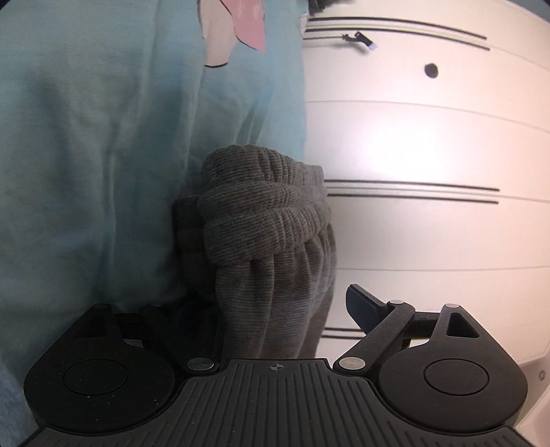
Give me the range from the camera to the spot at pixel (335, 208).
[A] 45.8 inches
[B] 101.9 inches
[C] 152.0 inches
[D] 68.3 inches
[A]
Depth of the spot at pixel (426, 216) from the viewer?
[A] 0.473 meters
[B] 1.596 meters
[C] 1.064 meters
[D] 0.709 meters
[C]
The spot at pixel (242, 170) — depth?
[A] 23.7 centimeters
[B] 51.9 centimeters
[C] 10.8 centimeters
[C]
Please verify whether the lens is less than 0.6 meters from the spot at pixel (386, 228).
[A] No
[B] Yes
[A]
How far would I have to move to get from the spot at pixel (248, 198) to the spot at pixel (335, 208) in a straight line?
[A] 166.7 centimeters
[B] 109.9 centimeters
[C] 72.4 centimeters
[B]
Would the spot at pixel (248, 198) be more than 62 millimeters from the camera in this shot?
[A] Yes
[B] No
[A]
